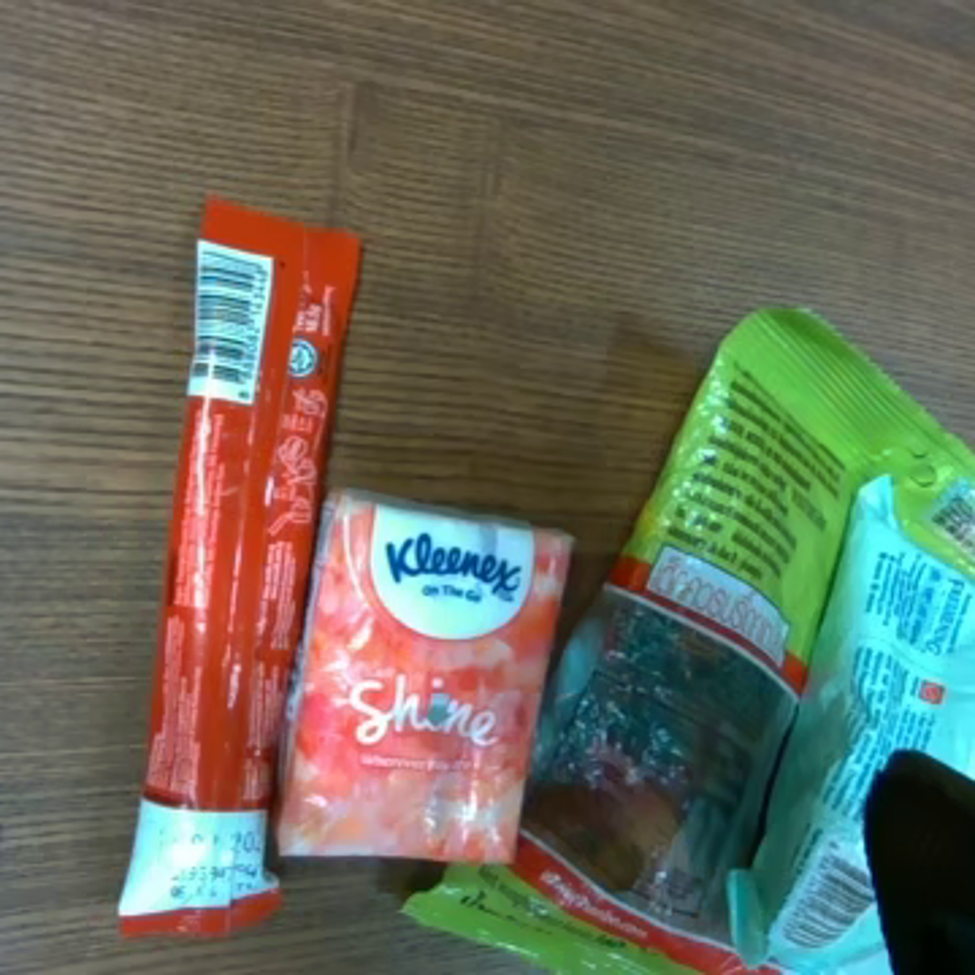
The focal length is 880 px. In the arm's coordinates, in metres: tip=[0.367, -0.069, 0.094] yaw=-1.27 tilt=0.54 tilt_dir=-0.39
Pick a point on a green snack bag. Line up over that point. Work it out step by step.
Green snack bag: at (678, 681)
Going straight down, the gripper lands at: (269, 628)
Offset right in the picture: about 0.094 m
Offset up in the picture: about -0.017 m
Picture right, in the arm's axes = (cos(yaw), sin(yaw)) = (cos(-1.27), sin(-1.27)) = (0.296, -0.955)
Picture up, in the arm's axes = (-sin(yaw), cos(yaw)) = (0.955, 0.296)
Move = offset right * picture right + offset up * picture up = 0.094 * (0.296, -0.955) + (-0.017) * (0.955, 0.296) = (0.012, -0.095) m
Target = tip + move = (0.367, -0.069) + (0.012, -0.095) = (0.379, -0.164) m
Distance to move = sqrt(0.012^2 + (-0.095)^2) = 0.096 m
Lined up to begin with (within 0.02 m)? 0.096 >= 0.02, so no
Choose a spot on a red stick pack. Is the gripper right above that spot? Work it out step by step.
Red stick pack: at (280, 269)
Going straight down, the gripper lands at: (269, 628)
Offset right in the picture: about 0.003 m
Offset up in the picture: about 0.075 m
Picture right, in the arm's axes = (cos(yaw), sin(yaw)) = (cos(-1.27), sin(-1.27)) = (0.296, -0.955)
Picture up, in the arm's axes = (-sin(yaw), cos(yaw)) = (0.955, 0.296)
Move = offset right * picture right + offset up * picture up = 0.003 * (0.296, -0.955) + 0.075 * (0.955, 0.296) = (0.073, 0.019) m
Target = tip + move = (0.367, -0.069) + (0.073, 0.019) = (0.440, -0.050) m
Distance to move = sqrt(0.073^2 + 0.019^2) = 0.075 m
Lined up (within 0.02 m)? 0.075 >= 0.02, so no
